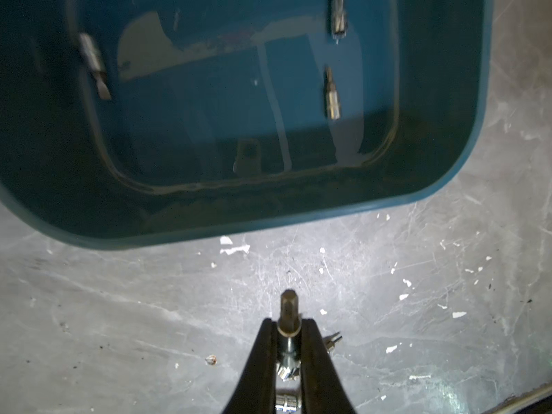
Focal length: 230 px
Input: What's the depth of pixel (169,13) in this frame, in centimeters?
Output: 15.1 cm
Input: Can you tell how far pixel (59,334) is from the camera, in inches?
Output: 7.4 in
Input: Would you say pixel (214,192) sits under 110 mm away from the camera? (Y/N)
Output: N
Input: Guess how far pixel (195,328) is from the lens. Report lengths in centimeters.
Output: 20.2 cm
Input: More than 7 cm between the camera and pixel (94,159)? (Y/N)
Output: Y
